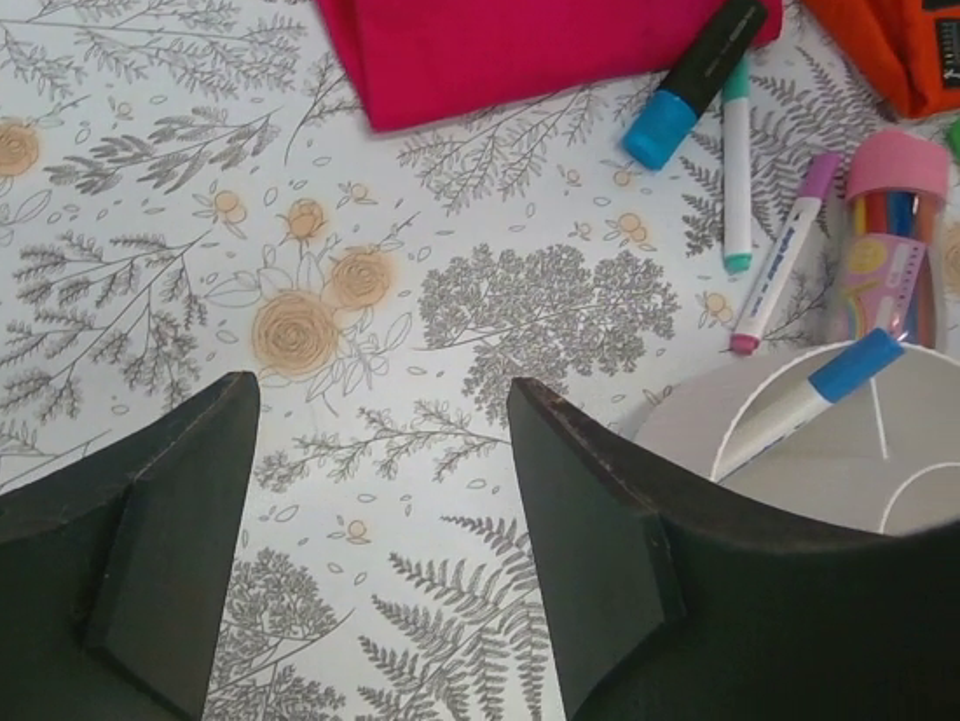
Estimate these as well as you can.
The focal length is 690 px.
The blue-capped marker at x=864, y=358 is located 19.4 cm from the end effector's fingertips.
